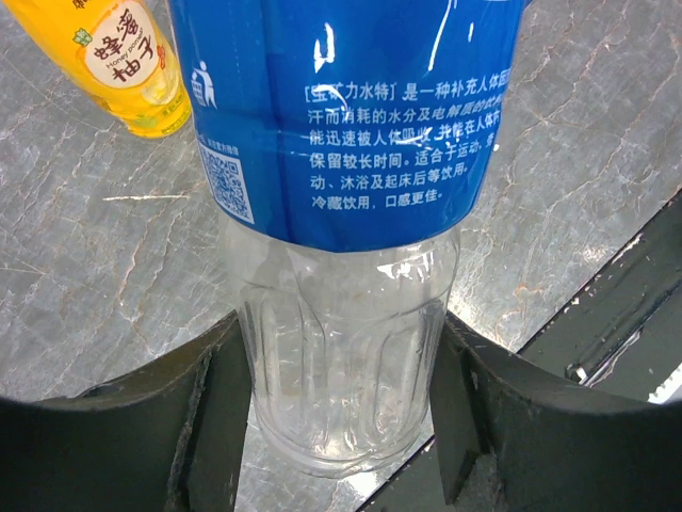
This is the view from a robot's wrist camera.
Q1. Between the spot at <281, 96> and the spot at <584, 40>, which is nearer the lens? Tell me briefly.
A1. Closer: the spot at <281, 96>

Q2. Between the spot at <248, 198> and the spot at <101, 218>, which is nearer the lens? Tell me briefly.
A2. Closer: the spot at <248, 198>

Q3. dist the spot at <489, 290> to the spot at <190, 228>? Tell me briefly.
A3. Estimated: 265 millimeters.

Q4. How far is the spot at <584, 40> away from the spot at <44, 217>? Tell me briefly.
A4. Close to 512 millimeters.

